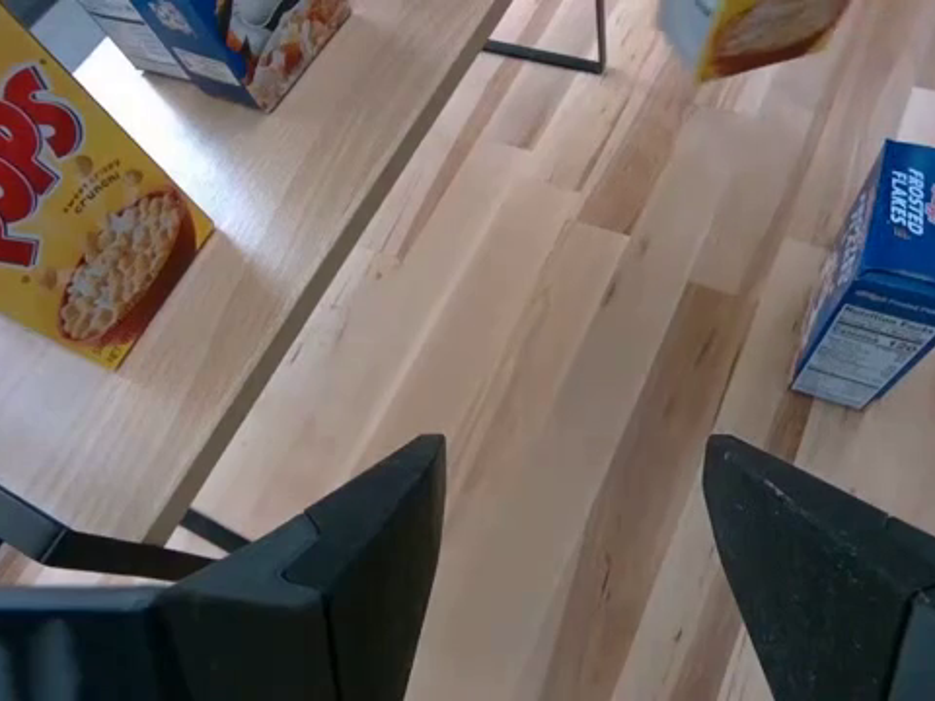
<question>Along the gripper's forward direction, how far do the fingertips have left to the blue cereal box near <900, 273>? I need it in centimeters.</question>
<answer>approximately 13.4 cm</answer>
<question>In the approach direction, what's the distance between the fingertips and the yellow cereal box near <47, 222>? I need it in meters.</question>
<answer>approximately 0.105 m</answer>
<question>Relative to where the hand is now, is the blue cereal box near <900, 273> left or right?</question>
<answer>right</answer>
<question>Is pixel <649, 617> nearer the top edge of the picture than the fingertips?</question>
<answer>no</answer>
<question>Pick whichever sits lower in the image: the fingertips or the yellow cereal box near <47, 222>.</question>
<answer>the fingertips</answer>
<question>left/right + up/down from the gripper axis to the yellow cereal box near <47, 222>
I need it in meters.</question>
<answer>0.163 m to the left, 0.027 m up</answer>
